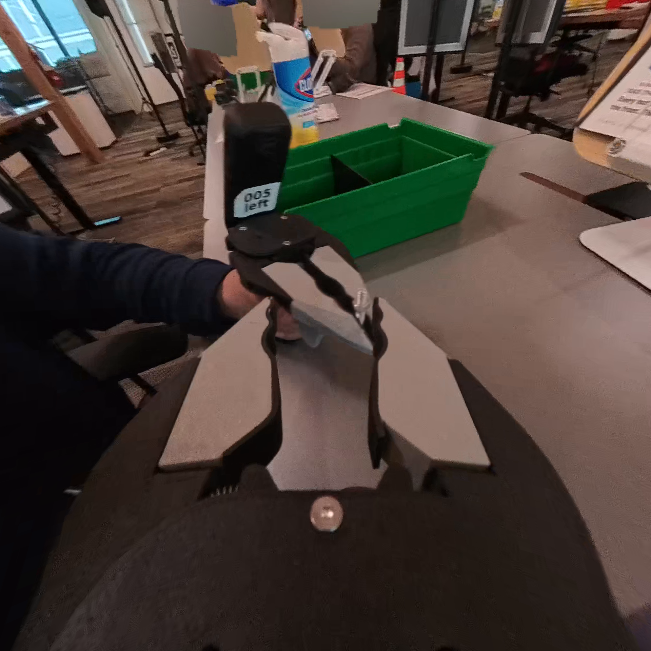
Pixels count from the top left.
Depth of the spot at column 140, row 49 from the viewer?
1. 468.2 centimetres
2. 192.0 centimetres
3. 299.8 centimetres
1
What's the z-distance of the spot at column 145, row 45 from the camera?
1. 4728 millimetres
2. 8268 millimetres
1
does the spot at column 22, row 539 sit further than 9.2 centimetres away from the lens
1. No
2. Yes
2
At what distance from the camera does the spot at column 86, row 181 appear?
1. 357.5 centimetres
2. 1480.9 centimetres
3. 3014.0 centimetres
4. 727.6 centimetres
1
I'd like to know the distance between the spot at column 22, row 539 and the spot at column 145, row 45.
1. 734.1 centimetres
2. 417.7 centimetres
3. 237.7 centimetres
1
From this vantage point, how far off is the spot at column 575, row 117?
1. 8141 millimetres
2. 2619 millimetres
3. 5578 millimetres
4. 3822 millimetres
2
